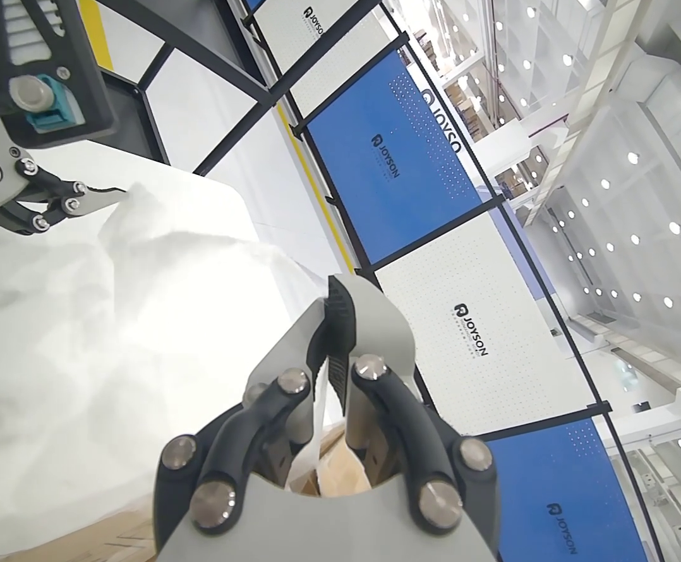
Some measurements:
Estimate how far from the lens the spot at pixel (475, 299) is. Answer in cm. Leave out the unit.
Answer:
211.1
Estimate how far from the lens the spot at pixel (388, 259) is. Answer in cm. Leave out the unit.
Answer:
237.6
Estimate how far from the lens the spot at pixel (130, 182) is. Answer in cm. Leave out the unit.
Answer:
39.8
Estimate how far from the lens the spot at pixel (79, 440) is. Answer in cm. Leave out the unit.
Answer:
24.5
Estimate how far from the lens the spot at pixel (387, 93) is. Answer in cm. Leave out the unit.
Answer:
235.8
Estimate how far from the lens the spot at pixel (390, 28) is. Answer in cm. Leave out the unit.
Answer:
237.0
